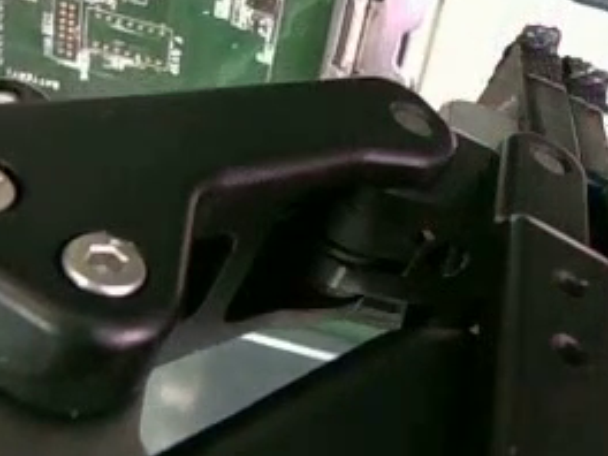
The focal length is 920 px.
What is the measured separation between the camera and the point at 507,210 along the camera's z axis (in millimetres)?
101

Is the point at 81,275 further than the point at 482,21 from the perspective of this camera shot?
No

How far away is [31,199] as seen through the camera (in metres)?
0.08

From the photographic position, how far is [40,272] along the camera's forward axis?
73 millimetres

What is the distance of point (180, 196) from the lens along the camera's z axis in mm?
85

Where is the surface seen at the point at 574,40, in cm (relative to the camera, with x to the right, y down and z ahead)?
(5.7, -4.0, 18.7)

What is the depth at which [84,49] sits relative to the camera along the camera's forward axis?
8.84 inches

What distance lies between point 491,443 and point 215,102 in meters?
0.05

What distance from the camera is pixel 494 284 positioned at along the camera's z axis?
0.293 feet

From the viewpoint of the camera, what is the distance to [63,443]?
7.4cm

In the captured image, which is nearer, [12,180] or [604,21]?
[12,180]

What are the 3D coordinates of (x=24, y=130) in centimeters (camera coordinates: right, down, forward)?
(-2.4, -0.9, 8.5)

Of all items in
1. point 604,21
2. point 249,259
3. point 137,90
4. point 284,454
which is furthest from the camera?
point 137,90

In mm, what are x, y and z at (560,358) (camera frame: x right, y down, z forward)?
(22, 11, 78)

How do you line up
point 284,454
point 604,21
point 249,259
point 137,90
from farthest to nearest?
point 137,90, point 604,21, point 249,259, point 284,454

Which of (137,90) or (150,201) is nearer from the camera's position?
(150,201)

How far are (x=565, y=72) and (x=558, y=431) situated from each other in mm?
95

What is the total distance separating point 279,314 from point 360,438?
3.4 cm

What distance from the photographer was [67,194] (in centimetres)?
8.1

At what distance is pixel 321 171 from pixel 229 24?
122 mm

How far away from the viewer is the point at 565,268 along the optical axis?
9.2 cm
